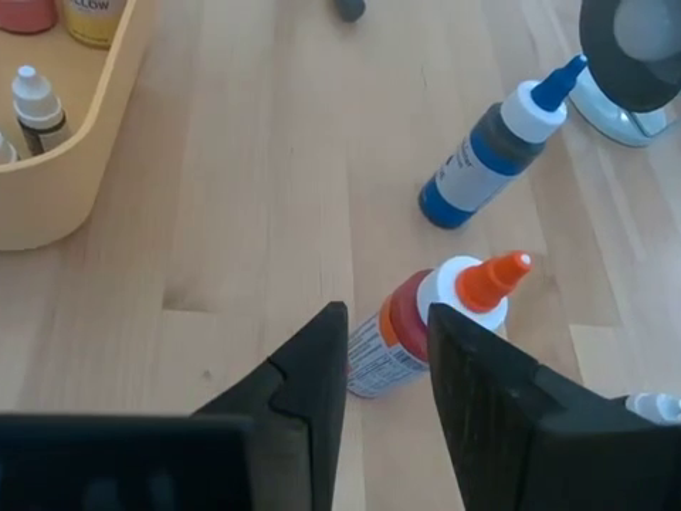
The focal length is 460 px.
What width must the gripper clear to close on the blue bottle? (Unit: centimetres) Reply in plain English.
3.3 centimetres or so.
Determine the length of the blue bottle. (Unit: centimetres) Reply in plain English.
It's about 11.4 centimetres long.
